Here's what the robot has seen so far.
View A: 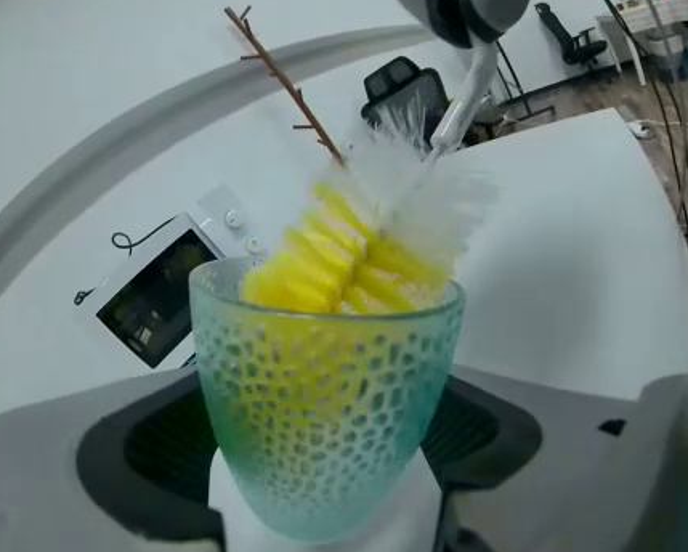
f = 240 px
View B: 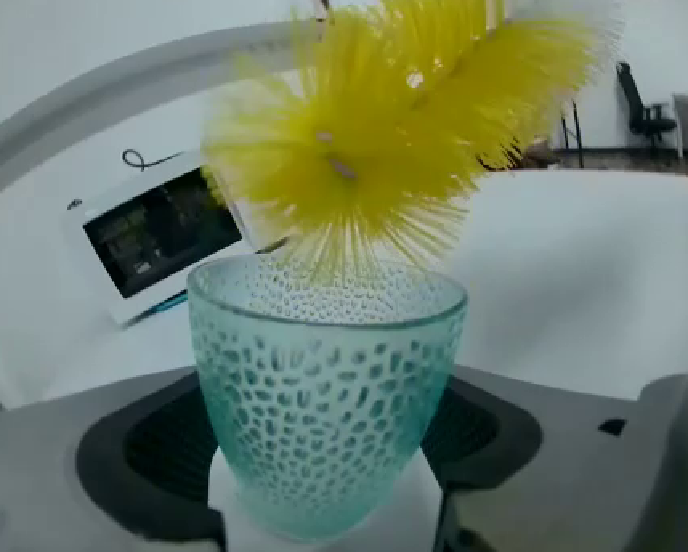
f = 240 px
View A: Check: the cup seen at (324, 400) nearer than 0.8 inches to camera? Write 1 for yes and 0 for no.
0
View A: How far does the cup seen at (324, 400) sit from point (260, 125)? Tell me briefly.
Close to 47.2 inches.
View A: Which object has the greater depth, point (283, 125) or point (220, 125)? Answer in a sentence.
The more distant is point (283, 125).
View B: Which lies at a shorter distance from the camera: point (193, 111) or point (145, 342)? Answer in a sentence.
Point (145, 342) sits closer.
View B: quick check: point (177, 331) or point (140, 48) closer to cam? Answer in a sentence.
The nearer one is point (177, 331).
